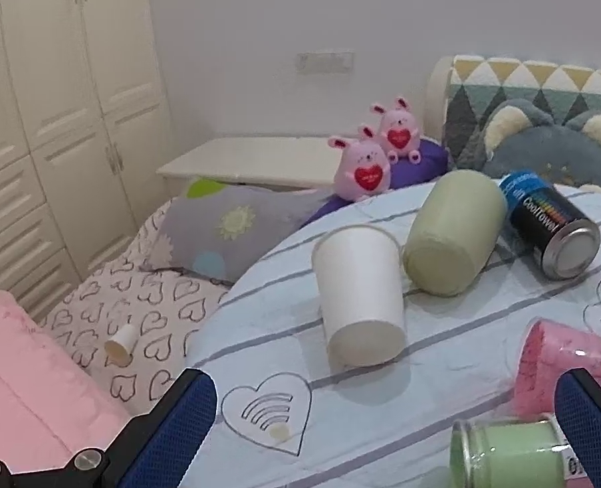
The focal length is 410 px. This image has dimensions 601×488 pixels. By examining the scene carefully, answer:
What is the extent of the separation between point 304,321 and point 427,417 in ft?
0.430

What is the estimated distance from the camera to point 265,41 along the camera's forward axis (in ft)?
4.828

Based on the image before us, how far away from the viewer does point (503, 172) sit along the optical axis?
0.867 metres

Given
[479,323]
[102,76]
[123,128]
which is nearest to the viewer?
[479,323]

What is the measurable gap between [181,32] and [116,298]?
1.222 meters

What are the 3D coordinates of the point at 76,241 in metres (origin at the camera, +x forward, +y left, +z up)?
(1.659, 1.023, 0.017)

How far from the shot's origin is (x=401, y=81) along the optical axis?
1.270m

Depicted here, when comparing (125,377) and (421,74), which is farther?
(421,74)

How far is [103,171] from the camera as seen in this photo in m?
1.722

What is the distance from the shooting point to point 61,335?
1.083 metres

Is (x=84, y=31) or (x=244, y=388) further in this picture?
(x=84, y=31)

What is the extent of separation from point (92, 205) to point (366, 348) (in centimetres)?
177.5

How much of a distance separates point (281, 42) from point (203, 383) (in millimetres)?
1555

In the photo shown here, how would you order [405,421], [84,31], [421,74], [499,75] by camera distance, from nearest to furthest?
[405,421], [499,75], [421,74], [84,31]

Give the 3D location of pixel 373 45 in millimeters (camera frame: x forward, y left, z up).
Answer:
(1255, -220, 673)

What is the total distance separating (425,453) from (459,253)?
6.15 inches

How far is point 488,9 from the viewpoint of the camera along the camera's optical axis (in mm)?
982

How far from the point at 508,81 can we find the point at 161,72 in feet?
5.308

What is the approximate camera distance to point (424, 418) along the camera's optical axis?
0.751 feet

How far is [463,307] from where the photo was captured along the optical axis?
1.007ft

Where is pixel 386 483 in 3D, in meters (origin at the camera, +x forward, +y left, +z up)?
(0.197, -0.042, -0.133)

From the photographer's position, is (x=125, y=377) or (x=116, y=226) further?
(x=116, y=226)

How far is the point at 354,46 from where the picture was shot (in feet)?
4.240
